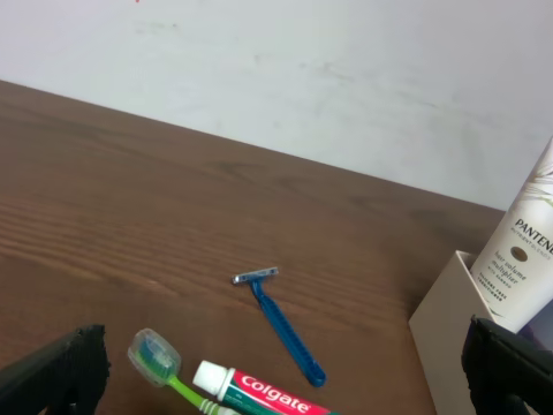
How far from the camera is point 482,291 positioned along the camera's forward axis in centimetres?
27.2

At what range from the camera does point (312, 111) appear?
0.576 metres

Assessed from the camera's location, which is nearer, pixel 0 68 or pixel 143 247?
pixel 143 247

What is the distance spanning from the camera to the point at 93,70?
21.75 inches

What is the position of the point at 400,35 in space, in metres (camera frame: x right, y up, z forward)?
(0.172, 0.239, 0.515)

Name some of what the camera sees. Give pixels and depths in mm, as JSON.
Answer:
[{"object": "toothbrush", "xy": [156, 356], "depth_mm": 244}, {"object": "razor", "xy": [281, 323], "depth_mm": 311}, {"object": "toothpaste", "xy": [252, 392], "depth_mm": 240}]

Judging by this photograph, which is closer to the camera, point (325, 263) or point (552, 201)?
point (552, 201)

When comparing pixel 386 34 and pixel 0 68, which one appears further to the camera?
pixel 0 68

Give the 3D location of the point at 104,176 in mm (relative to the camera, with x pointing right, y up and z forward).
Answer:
(-197, 35, 427)

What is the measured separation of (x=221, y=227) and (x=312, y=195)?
163 millimetres

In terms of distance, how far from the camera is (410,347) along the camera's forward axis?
332 mm

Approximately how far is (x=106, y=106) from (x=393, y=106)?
443 millimetres

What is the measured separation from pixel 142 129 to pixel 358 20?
342 mm

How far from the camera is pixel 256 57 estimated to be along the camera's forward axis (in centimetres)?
53.6

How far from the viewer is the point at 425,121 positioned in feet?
1.901

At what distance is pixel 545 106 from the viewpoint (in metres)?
0.563

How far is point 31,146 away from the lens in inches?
17.28

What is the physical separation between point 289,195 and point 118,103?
30.9 cm
